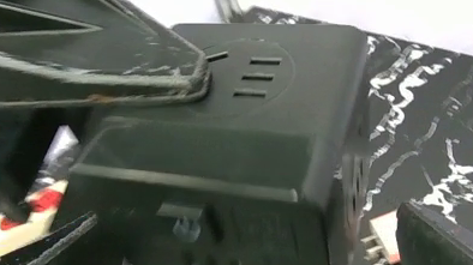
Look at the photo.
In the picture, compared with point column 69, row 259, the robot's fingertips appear higher.
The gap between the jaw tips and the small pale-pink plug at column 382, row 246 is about 31.7 centimetres.
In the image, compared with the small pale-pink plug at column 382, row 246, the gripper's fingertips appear higher.
